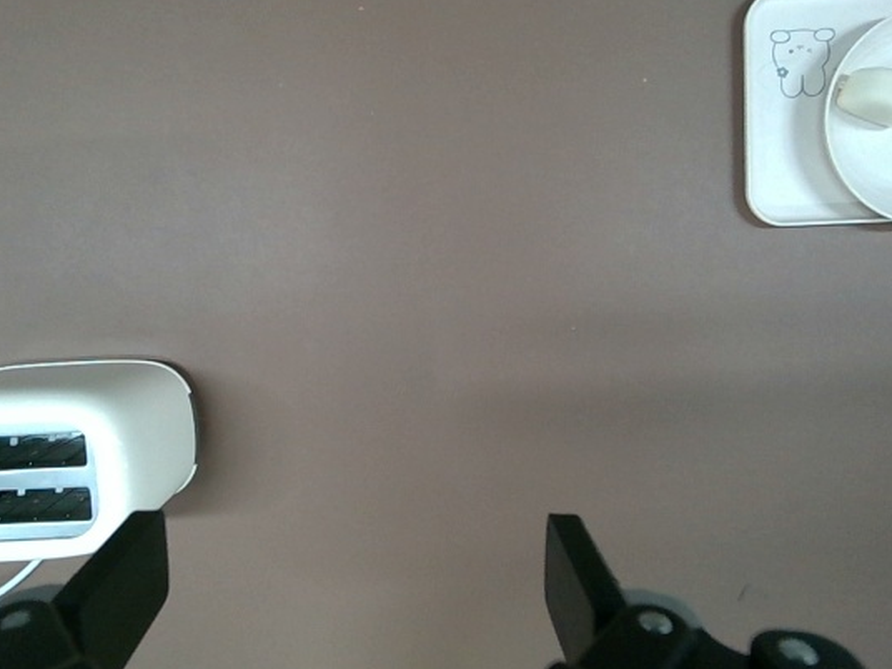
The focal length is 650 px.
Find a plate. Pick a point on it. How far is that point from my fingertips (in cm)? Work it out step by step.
Where the fingertips would meet: at (355, 552), depth ≈ 16.4 cm
Plate: at (889, 170), depth ≈ 60.8 cm
Forward = object depth - fingertip depth = 60.8 - 16.4 = 44.4 cm
Right of the fingertips ≈ 47.9 cm
Down from the fingertips ≈ -19.3 cm
Distance = √(forward² + right² + down²) = √(44.4² + 47.9² + (-19.3)²) = 68.1 cm
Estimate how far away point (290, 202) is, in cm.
61.9
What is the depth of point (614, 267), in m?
0.619
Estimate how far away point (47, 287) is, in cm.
62.7
